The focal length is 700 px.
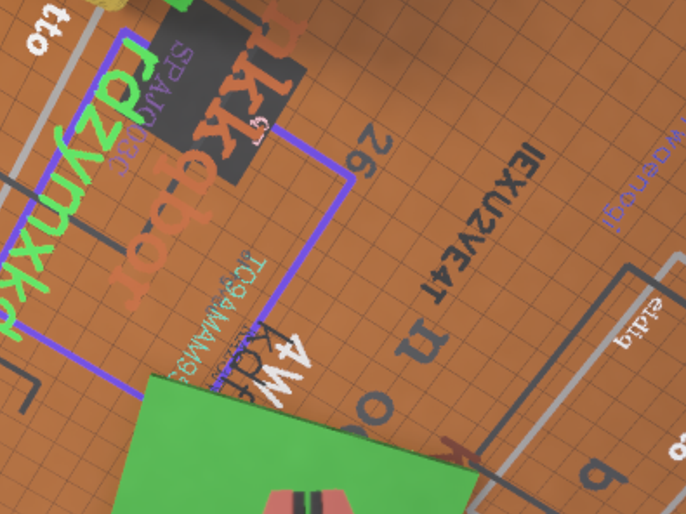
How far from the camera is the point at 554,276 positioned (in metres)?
0.179

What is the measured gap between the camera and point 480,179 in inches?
6.80

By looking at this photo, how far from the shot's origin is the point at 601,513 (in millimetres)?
194

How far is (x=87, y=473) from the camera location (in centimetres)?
18.4

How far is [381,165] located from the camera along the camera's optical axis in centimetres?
17.1

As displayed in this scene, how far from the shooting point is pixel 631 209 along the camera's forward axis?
0.176 m

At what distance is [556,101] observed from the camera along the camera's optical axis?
170 millimetres

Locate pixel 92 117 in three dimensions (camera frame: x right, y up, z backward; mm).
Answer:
(-60, 33, -164)

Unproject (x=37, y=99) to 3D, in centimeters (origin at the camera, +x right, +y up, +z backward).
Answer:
(-7.3, 3.7, -16.3)

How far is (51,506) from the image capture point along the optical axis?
0.185 m
